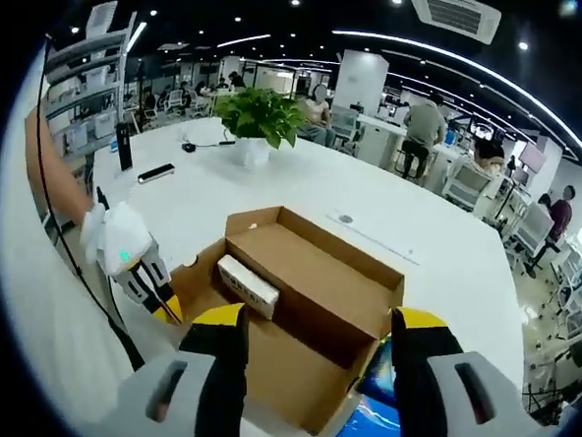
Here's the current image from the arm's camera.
how far between the spot at pixel (458, 233) and the spot at pixel (416, 284)
Give it in cm. Digits only.
Answer:
18.5
Who's farther from the camera here, the spot at pixel (440, 209) or the spot at pixel (422, 299)?
Answer:
spot at pixel (440, 209)
What's the spatial distance between the spot at pixel (422, 299) and the spot at pixel (478, 277) in cm? Digits only.
Answer:
12.2
